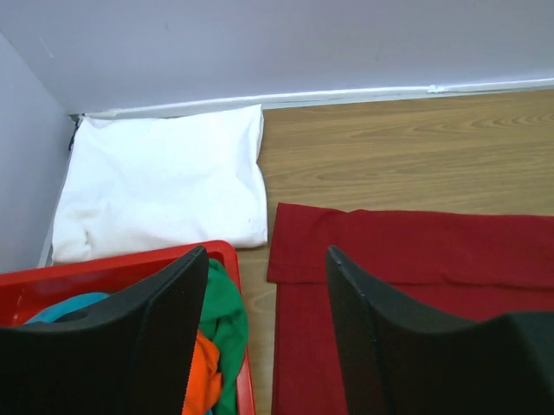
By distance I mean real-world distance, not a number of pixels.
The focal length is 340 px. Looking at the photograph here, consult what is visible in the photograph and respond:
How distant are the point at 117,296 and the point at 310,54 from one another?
501 millimetres

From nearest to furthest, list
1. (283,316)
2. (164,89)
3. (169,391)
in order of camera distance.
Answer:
(169,391)
(283,316)
(164,89)

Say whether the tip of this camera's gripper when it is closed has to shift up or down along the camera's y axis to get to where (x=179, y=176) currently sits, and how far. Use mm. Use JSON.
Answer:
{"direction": "up", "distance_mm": 66}

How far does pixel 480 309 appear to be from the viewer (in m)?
0.38

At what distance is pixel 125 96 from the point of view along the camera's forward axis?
552 mm

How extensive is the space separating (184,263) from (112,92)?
1.742 ft

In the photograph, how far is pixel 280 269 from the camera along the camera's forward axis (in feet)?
1.35

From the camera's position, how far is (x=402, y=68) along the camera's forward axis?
541 mm

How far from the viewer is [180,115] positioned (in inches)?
21.90

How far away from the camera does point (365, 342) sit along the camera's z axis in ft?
0.27

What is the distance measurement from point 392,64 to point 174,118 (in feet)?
1.15

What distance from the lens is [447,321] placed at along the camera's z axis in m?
0.07

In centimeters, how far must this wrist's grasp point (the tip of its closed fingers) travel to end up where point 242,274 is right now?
27.3

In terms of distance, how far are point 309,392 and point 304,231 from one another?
183mm

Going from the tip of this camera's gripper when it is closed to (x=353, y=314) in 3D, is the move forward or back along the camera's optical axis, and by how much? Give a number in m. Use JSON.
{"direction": "back", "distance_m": 0.053}

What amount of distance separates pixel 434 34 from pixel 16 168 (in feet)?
2.02

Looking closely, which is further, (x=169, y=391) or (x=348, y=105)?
(x=348, y=105)

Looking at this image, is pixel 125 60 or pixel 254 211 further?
pixel 125 60

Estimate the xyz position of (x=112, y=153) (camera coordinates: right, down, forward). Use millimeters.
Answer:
(-235, -82, 473)

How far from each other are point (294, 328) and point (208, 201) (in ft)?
0.61

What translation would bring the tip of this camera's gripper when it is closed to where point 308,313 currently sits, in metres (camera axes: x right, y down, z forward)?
(0.040, 0.098, 0.238)

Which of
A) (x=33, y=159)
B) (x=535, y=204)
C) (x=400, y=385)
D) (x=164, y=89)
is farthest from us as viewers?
(x=164, y=89)

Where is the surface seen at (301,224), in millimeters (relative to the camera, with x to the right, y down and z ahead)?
(29, 16, 437)

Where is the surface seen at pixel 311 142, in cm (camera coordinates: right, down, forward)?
(4.8, -10.5, 51.1)

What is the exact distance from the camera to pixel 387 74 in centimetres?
55.0

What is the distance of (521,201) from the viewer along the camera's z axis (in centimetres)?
45.2

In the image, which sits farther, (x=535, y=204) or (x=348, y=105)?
(x=348, y=105)
